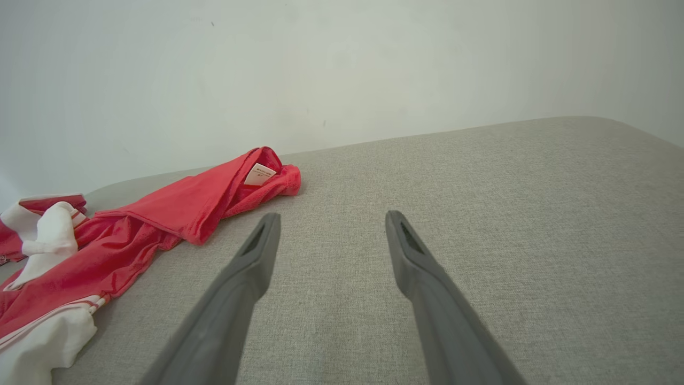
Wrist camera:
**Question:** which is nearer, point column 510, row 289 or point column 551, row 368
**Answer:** Point column 551, row 368.

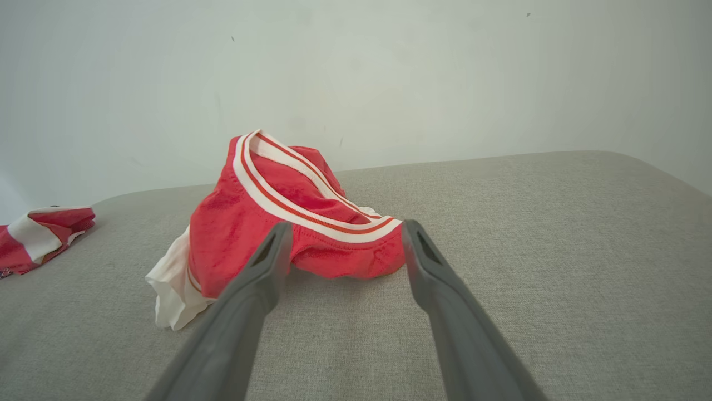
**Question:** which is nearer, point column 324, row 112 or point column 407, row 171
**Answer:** Point column 407, row 171.

